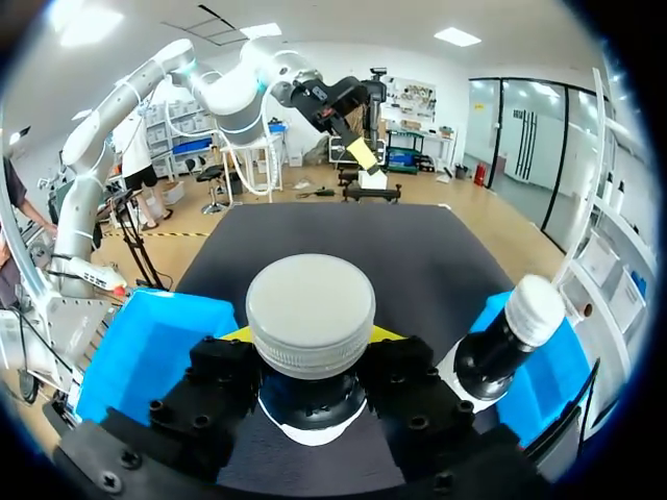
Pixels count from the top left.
### Point to a grey cap, then give the depth in m.
<312, 311>, 0.07 meters

